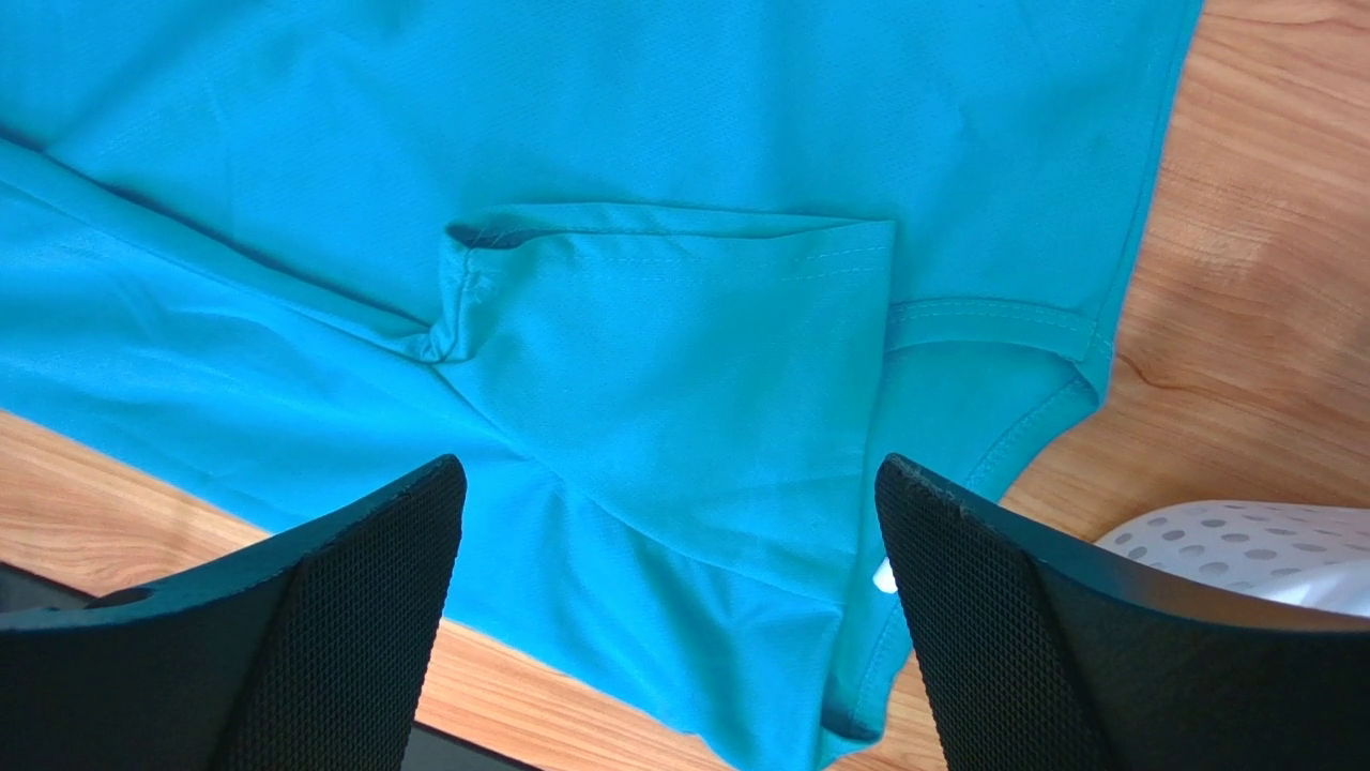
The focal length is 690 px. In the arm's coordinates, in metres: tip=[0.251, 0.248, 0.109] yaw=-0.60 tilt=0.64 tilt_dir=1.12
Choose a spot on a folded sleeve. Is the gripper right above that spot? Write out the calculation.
Folded sleeve: at (691, 306)
Spot straight below the gripper: (706, 366)
Offset right in the image ≈ -0.005 m
Offset up in the image ≈ 0.021 m
Image right, in the arm's axes = (cos(yaw), sin(yaw)) = (cos(-0.60), sin(-0.60)) = (0.825, -0.565)
Image up, in the arm's axes = (-sin(yaw), cos(yaw)) = (0.565, 0.825)
Move = offset right × image right + offset up × image up = -0.005 × (0.825, -0.565) + 0.021 × (0.565, 0.825) = (0.008, 0.020) m
Goal = tip + move = (0.251, 0.248) + (0.008, 0.020) = (0.259, 0.268) m
Length of the move = √(0.008² + 0.020²) = 0.022 m
Lined up (within 0.02 m)? 0.022 ≥ 0.02, so no
